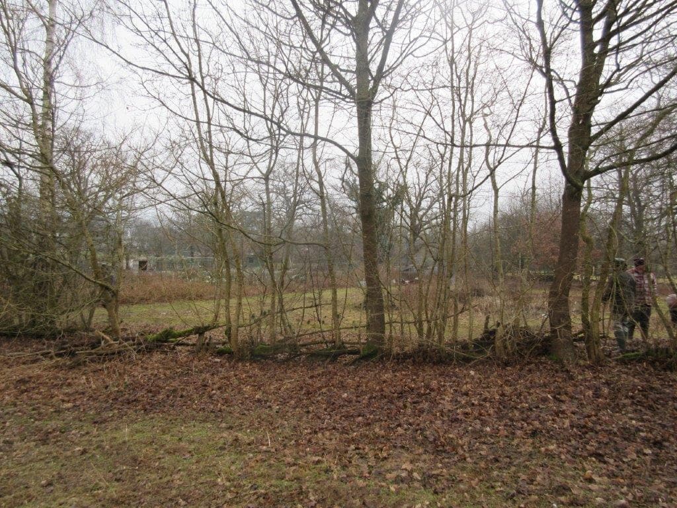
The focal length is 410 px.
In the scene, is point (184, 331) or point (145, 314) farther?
point (145, 314)

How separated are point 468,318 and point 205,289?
7.17m

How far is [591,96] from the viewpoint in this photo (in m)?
5.37

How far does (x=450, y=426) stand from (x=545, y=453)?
96 centimetres

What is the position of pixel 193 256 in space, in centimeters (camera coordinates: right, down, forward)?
(-389, 8, 1091)

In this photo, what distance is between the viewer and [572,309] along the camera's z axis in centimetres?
630

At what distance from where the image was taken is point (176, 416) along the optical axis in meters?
5.07

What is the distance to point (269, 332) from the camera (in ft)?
25.0

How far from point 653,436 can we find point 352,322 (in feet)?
14.8

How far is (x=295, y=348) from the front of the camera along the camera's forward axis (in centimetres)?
730

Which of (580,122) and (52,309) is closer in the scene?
(580,122)

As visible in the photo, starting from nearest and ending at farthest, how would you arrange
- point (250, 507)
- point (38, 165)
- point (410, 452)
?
point (250, 507)
point (410, 452)
point (38, 165)

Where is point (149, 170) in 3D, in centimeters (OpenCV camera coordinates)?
(-323, -141, 693)

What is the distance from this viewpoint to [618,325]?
6.06 meters

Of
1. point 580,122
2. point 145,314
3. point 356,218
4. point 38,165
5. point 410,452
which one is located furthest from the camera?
point 145,314

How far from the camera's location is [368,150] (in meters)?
6.96

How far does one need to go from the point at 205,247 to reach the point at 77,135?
3955mm

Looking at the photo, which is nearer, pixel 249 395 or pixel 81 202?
pixel 249 395

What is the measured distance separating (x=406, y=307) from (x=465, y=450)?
124 inches

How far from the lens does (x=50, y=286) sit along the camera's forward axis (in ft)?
30.9

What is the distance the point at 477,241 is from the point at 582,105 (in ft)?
8.15

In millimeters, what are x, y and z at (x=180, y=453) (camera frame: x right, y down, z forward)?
(-1570, 1985, 4047)

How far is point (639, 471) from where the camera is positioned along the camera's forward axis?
3287 millimetres
